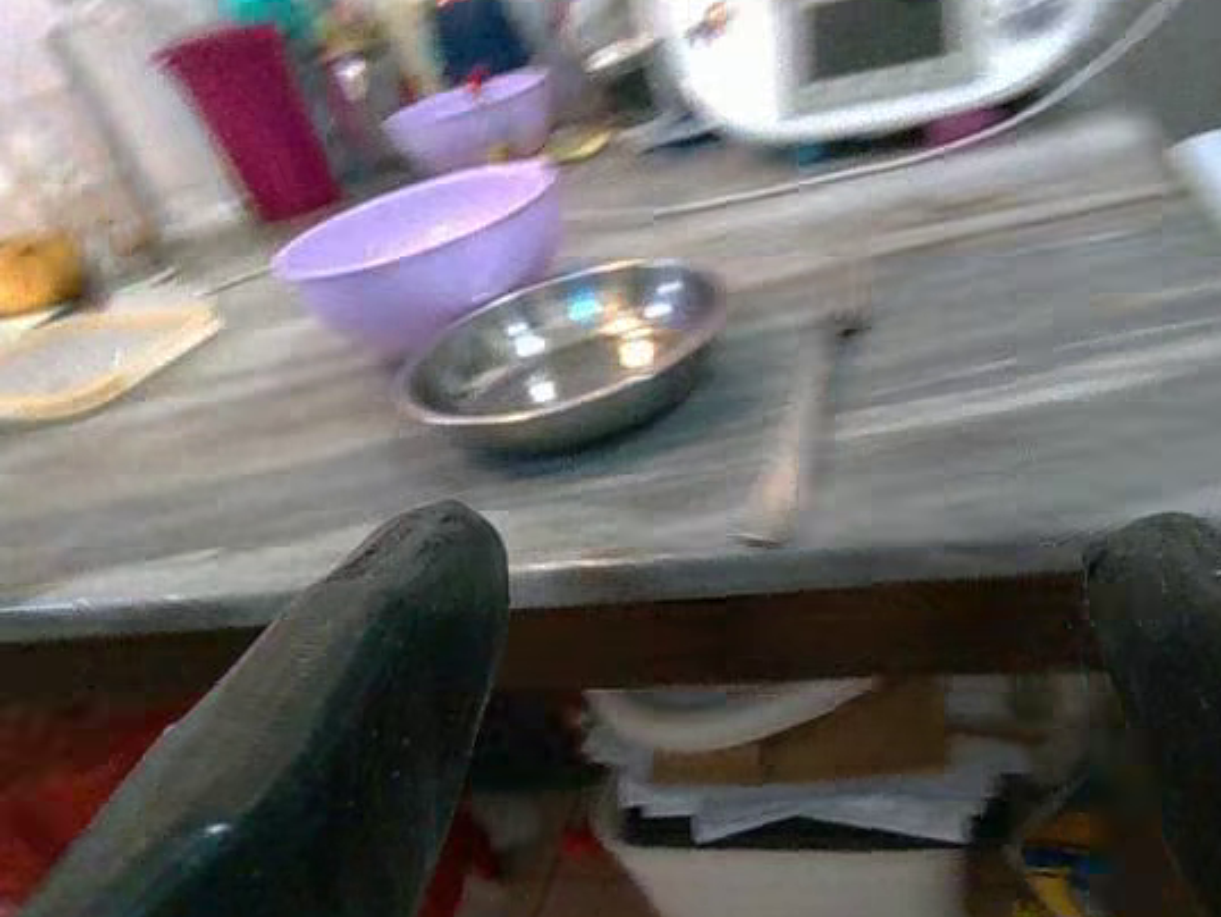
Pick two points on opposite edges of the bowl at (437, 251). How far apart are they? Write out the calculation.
Physical size ≈ 12.3 cm
Endpoints: (315, 313), (556, 193)
Size in pixels = √((556 - 315)² + (313 - 193)²) = 269 px
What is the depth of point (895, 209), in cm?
47.0
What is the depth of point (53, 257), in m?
0.705
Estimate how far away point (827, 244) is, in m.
0.457
